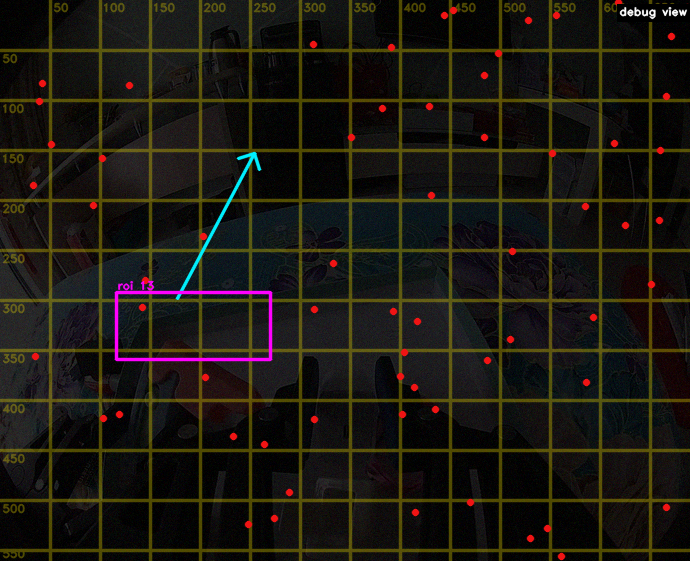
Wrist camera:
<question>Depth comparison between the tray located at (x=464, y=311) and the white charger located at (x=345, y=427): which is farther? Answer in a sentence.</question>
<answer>Of the tray located at (x=464, y=311) and the white charger located at (x=345, y=427), the more remote from the camera is the tray.</answer>
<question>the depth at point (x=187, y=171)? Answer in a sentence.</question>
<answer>The range from the camera to point (x=187, y=171) is 113.6 centimeters.</answer>
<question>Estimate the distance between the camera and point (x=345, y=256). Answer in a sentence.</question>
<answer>The camera sees point (x=345, y=256) at a depth of 28.4 centimeters.</answer>
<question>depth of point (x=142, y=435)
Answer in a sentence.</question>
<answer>Point (x=142, y=435) lies at roughly 10.2 centimeters from the camera.</answer>
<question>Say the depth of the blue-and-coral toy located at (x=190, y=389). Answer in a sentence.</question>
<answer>The blue-and-coral toy located at (x=190, y=389) has a depth from the camera of 11.6 centimeters.</answer>
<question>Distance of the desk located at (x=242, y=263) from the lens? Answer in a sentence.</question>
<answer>The camera depth at the desk located at (x=242, y=263) is 29.1 centimeters.</answer>
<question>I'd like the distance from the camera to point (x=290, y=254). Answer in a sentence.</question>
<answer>The estimated depth of point (x=290, y=254) from the camera is 29.4 centimeters.</answer>
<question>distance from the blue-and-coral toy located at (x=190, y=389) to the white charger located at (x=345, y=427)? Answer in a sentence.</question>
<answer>The distance of the blue-and-coral toy located at (x=190, y=389) from the white charger located at (x=345, y=427) is about 8.2 centimeters.</answer>
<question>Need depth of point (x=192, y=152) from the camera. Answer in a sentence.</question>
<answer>Point (x=192, y=152) is at a depth of 106.8 centimeters.</answer>
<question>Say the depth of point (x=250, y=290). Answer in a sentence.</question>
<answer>The distance between the camera and point (x=250, y=290) comes out to 26.2 centimeters.</answer>
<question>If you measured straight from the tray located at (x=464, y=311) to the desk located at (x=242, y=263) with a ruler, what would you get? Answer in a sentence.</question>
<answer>Measured point to point, the tray located at (x=464, y=311) and the desk located at (x=242, y=263) are 24.0 centimeters apart.</answer>
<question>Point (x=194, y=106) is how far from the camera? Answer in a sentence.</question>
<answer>The distance between the camera and point (x=194, y=106) comes out to 102.9 centimeters.</answer>
